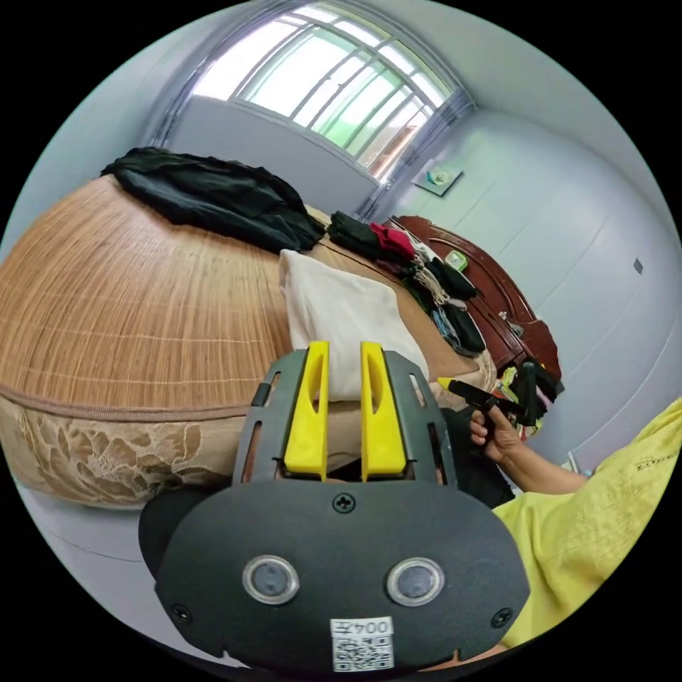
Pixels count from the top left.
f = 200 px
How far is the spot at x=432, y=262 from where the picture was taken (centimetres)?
~125.5 cm
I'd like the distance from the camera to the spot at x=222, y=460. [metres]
~0.195 m
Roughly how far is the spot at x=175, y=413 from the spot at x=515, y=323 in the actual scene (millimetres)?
~1943 mm
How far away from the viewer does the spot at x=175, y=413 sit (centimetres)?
~17.6 cm
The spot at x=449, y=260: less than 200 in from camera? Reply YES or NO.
YES
